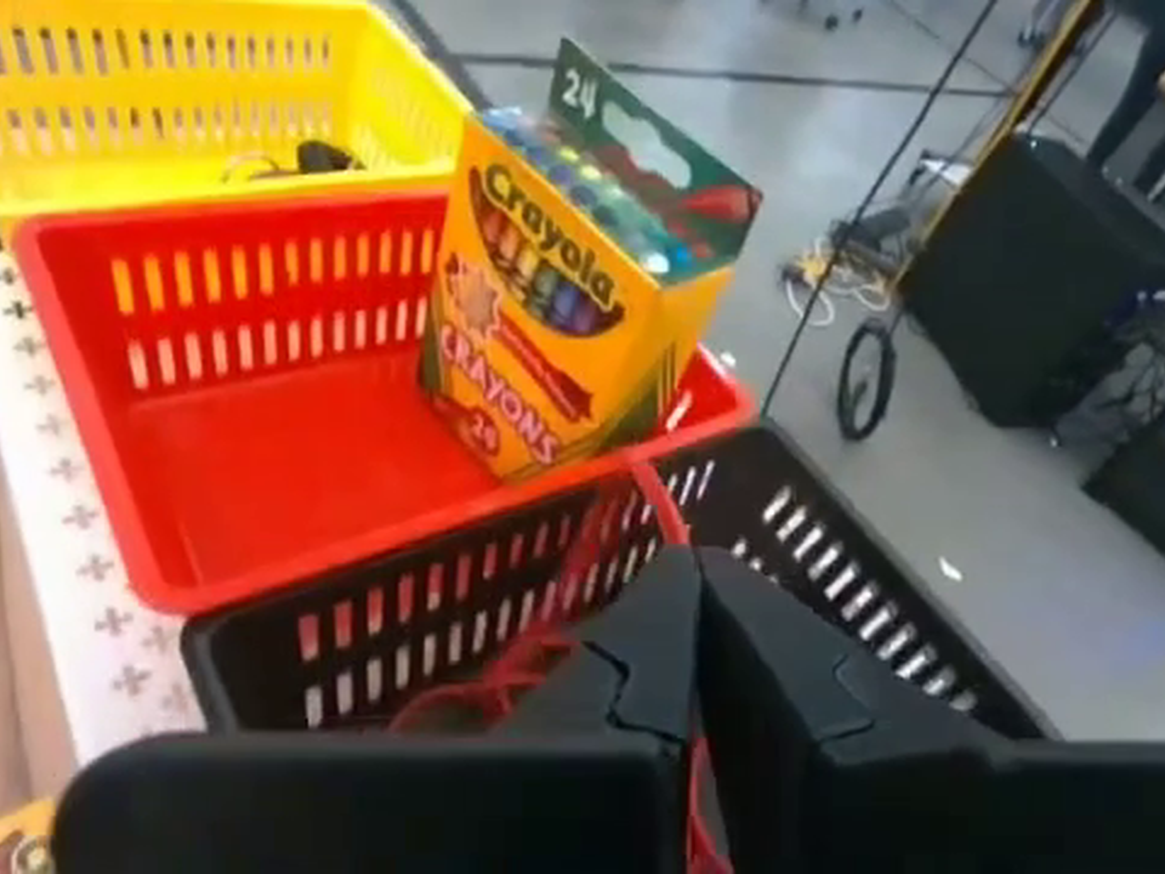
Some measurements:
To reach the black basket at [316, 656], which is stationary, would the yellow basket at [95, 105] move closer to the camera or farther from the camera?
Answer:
closer
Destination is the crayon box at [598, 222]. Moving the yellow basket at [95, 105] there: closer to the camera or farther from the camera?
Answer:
closer
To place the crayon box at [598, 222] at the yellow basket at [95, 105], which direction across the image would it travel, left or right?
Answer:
left
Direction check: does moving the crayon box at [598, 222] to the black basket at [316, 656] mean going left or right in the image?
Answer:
left
